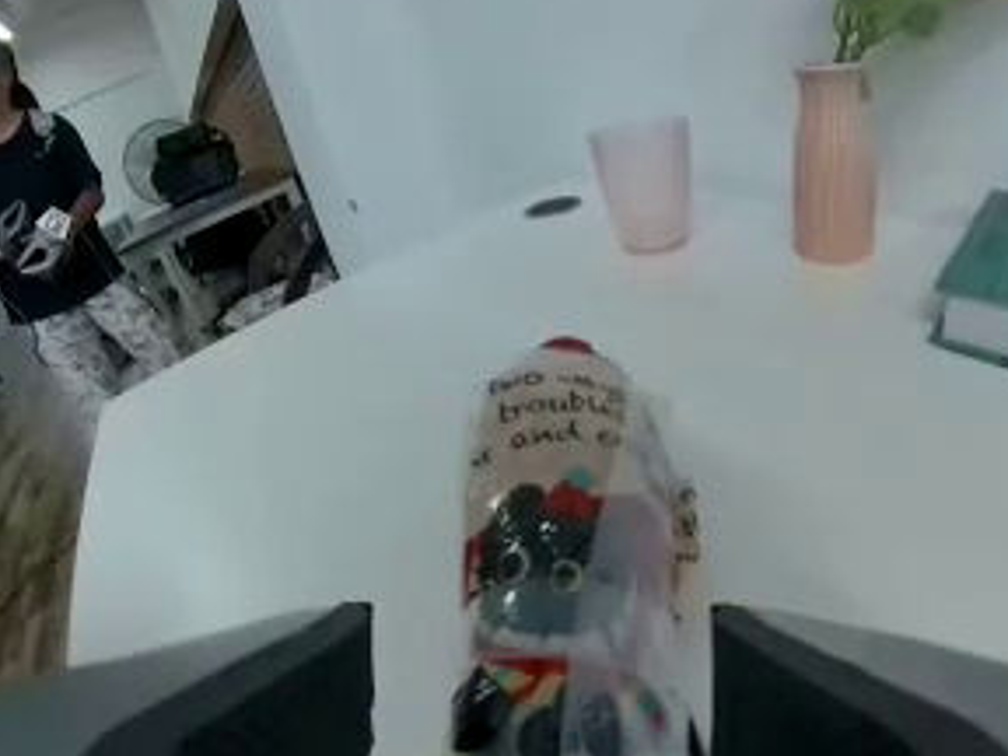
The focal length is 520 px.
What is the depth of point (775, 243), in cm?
37.8
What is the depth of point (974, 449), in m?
0.18
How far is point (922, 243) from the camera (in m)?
0.33
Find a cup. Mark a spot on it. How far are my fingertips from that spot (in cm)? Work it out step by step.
Where the fingertips would meet: at (494, 605), depth ≈ 10.7 cm
Cup: at (638, 159), depth ≈ 37.3 cm
Ahead = object depth - fingertip depth = 37.3 - 10.7 = 26.6 cm
Right of the fingertips ≈ 9.0 cm
Down from the fingertips ≈ -20.1 cm
Straight-line distance = √(ahead² + right² + down²) = √(26.6² + 9.0² + (-20.1)²) = 34.5 cm
